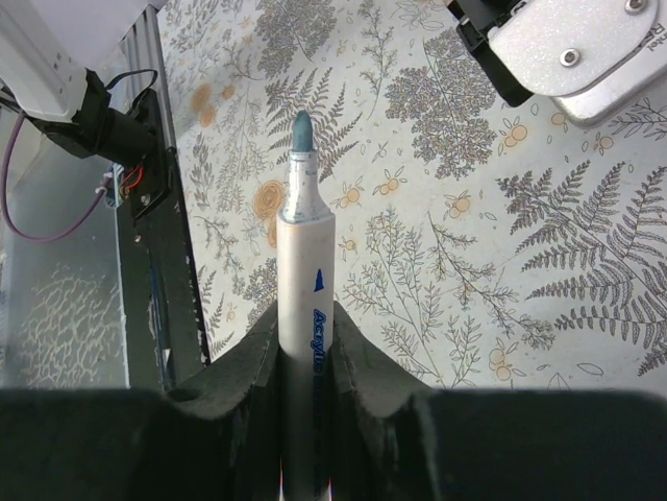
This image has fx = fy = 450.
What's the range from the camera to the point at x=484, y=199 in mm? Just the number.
313
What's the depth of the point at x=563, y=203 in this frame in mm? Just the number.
283
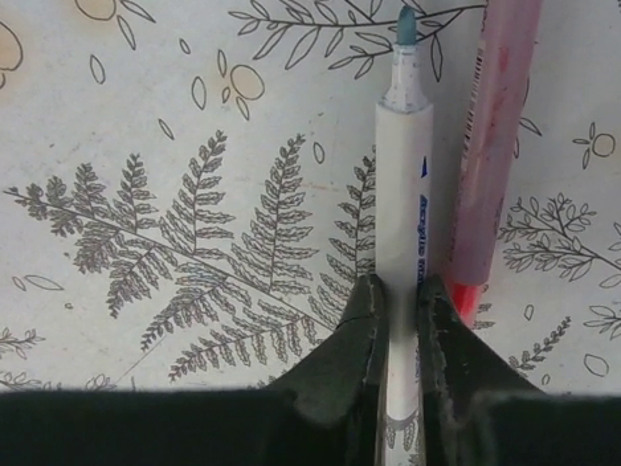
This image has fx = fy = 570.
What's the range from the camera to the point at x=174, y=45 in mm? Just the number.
127
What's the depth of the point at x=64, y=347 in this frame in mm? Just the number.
171
